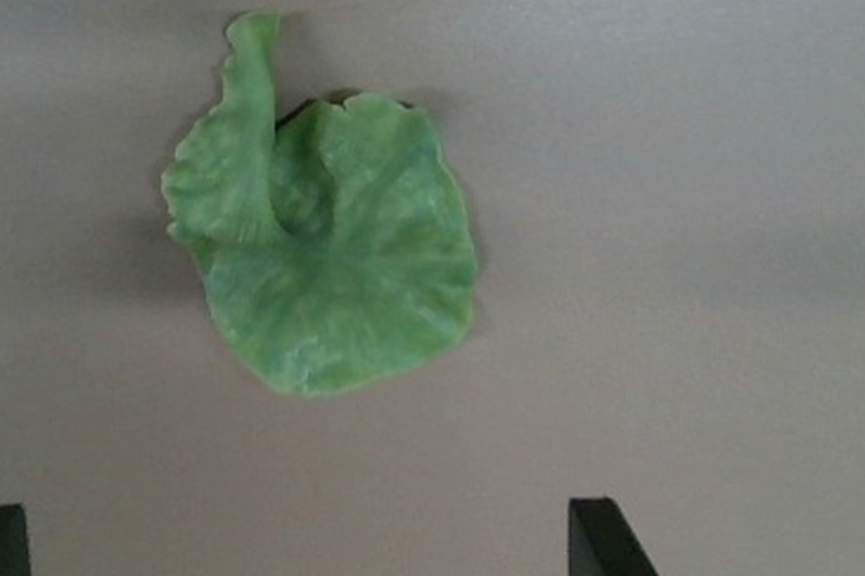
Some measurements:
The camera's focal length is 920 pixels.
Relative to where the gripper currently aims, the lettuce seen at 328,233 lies 0 inches to the right and 1 inch up.
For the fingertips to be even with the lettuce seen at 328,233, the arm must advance 6 inches.
